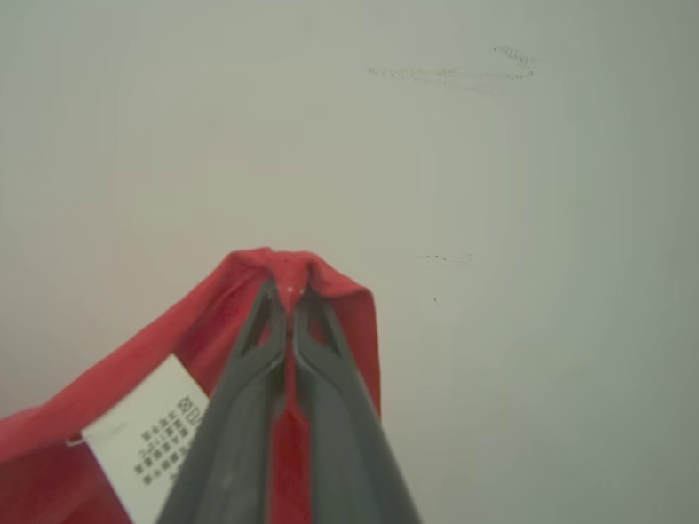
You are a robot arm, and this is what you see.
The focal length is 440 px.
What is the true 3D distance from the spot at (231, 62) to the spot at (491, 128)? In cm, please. 15.9 centimetres
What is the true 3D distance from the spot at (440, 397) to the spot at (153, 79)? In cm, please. 26.9 centimetres
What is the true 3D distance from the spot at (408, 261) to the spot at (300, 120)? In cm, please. 10.8 centimetres
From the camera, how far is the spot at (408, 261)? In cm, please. 27.2 centimetres
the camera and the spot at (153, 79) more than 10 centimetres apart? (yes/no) Yes
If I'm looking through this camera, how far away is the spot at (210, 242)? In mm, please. 275 millimetres
